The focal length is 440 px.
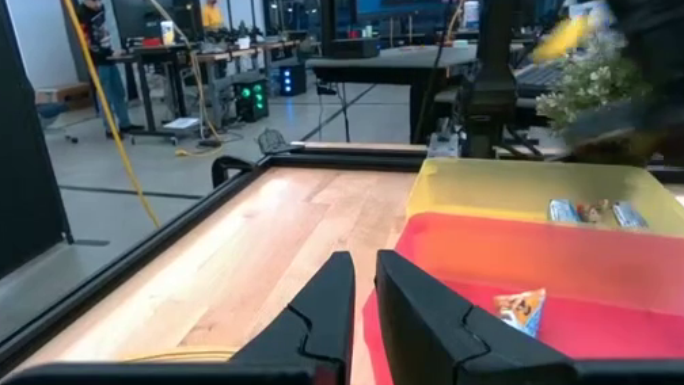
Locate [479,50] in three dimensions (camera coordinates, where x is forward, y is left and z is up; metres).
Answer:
(0.649, -0.200, 0.207)

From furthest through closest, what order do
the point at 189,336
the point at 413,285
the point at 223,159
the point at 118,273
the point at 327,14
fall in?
1. the point at 327,14
2. the point at 223,159
3. the point at 118,273
4. the point at 189,336
5. the point at 413,285

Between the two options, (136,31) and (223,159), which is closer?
(223,159)

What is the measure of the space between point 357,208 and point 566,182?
0.889 ft

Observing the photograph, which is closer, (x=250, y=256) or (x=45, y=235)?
(x=250, y=256)

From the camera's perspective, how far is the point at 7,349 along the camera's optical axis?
35.0cm

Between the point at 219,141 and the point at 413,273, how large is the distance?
3816 millimetres

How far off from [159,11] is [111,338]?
408.0cm

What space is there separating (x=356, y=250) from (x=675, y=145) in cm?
31.4

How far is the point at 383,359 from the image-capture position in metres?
0.339

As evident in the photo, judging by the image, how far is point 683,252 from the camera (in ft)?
1.248

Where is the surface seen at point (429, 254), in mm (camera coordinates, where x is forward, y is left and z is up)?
(450, -88, -62)

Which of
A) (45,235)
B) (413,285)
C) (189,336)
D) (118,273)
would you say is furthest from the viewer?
(45,235)

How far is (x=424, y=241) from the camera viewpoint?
17.53 inches

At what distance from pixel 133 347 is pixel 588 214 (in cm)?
50.1

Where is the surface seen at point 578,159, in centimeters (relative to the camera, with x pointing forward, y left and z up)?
(61.1, -32.1, 4.5)

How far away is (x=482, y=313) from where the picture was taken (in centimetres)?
7.3

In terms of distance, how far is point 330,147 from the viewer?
34.55 inches

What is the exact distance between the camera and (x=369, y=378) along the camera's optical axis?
328 mm

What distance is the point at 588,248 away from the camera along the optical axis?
404 millimetres

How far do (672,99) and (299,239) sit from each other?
390 mm

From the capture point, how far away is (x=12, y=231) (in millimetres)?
1885

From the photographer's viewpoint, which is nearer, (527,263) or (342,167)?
(527,263)
